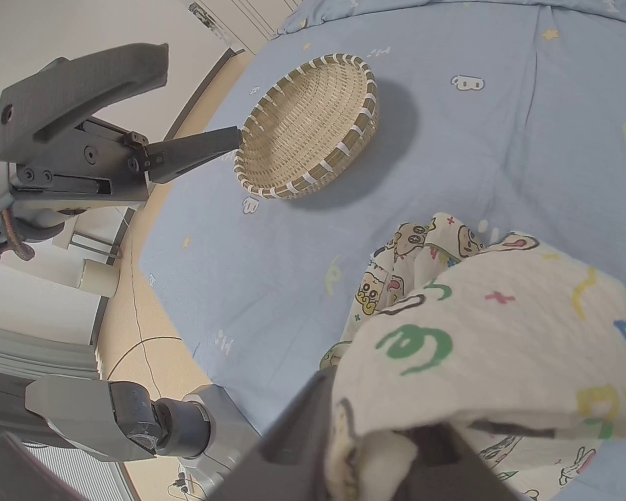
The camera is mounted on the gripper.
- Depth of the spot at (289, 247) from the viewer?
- approx. 0.393 m
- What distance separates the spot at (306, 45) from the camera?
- approx. 0.616 m
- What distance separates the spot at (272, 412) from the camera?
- approx. 0.324 m
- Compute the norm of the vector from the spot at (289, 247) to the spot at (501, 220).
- approx. 0.290 m
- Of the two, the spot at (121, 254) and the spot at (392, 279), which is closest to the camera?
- the spot at (392, 279)
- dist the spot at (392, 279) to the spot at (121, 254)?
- approx. 3.256 m
